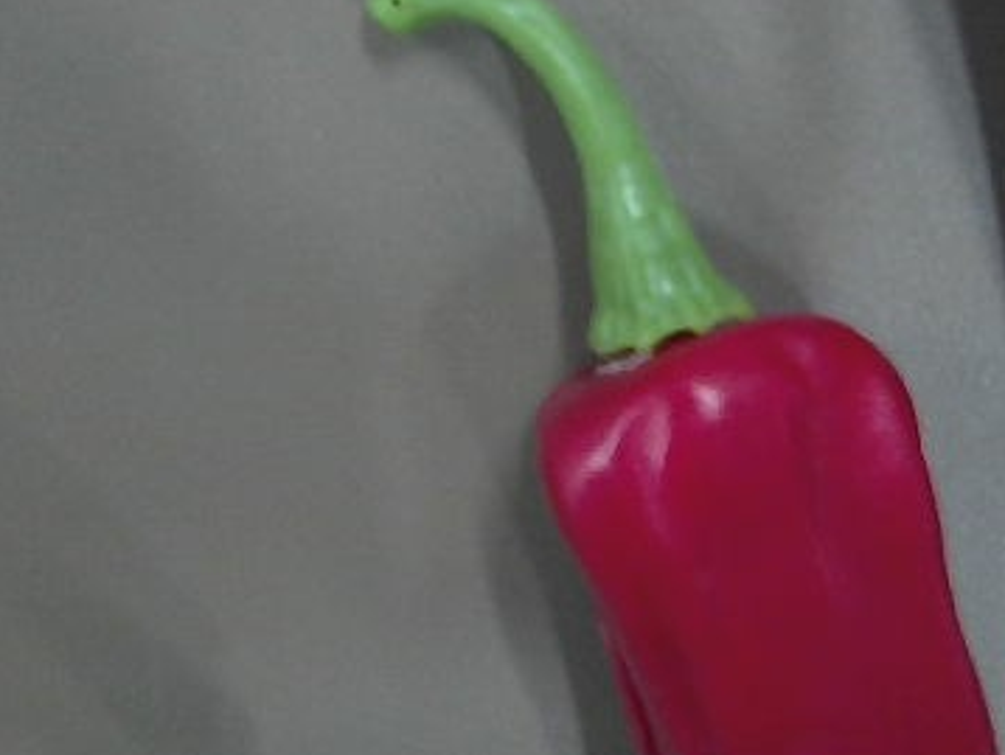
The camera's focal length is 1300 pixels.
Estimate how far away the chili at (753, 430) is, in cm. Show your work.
Physical span ≈ 4.0 cm
Opposite edges: (548, 498), (900, 382)
Span in the image = √((900 − 548)² + (498 − 382)²) = 371 px
Distance from the camera = focal length × physical span ÷ span in the image = 1300 × 4.0 ÷ 371 = 14.0 cm
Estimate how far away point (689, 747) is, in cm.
14.0
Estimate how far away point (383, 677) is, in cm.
16.6
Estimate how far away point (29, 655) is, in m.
0.162
